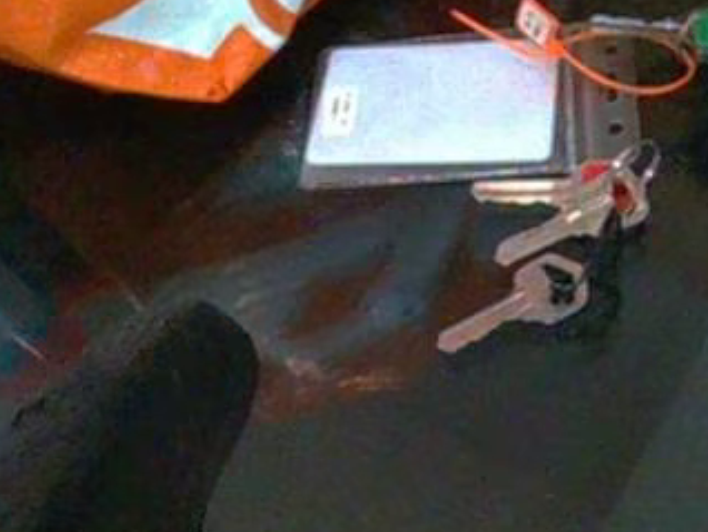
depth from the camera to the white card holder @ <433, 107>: 0.296 metres
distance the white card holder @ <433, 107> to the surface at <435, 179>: 0.028 metres
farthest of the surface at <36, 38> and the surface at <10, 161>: the surface at <10, 161>
